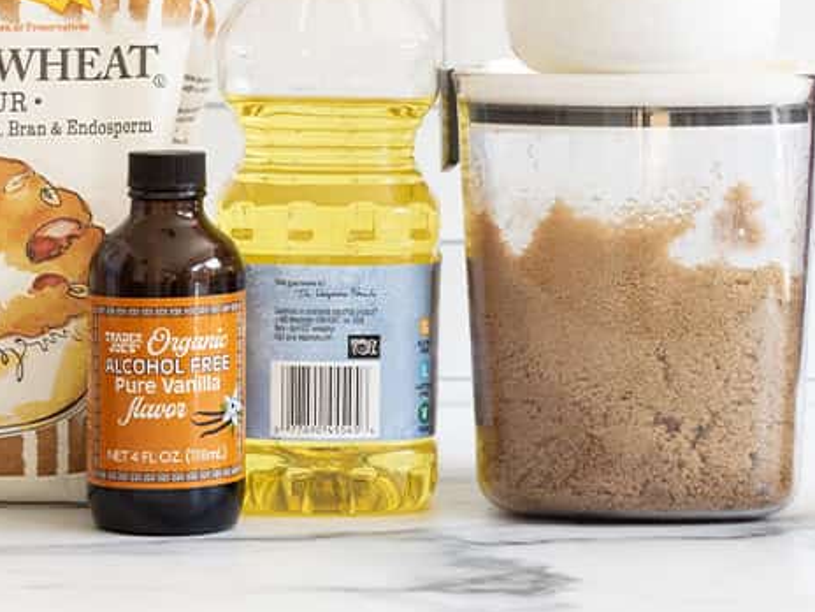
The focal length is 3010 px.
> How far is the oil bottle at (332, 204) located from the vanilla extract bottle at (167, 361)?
8.5 centimetres
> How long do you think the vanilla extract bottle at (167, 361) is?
11.7 centimetres
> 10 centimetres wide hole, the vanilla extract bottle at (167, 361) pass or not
yes
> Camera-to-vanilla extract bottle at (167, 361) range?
92.0 centimetres
